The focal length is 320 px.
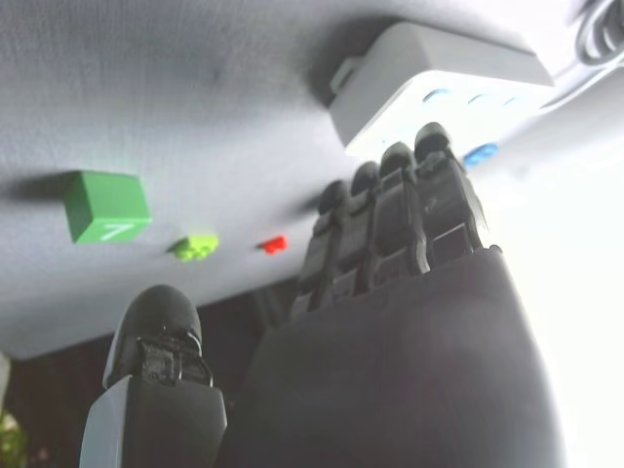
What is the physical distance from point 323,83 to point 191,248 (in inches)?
8.06

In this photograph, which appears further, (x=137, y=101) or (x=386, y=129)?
(x=386, y=129)

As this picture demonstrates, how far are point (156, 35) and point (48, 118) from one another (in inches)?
2.22

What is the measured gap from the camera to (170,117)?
0.158 metres

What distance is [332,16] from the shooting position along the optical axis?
147 millimetres

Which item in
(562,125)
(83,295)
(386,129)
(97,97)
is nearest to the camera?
(97,97)

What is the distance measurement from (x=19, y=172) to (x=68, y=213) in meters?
0.029

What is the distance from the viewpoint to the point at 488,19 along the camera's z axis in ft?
0.666

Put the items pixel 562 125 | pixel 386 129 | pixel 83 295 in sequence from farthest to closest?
pixel 562 125 → pixel 83 295 → pixel 386 129

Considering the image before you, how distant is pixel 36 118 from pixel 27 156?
2.5 centimetres

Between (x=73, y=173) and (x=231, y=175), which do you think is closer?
(x=73, y=173)

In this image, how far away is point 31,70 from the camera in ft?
0.349

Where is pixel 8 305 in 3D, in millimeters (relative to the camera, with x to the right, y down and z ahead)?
(-276, 48, 264)

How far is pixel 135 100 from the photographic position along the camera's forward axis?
13.9cm

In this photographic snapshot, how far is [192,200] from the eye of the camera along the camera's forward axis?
0.806ft

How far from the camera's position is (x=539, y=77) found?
0.823ft

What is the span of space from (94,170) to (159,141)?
3.6 cm

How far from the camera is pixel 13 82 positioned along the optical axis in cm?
10.6

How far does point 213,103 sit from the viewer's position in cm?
16.3

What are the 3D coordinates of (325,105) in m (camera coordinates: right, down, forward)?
(-0.006, -0.094, 0.212)

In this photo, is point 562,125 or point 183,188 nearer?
point 183,188

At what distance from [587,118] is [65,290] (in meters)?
0.679

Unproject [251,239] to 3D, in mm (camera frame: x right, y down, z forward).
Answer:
(-106, -12, 412)
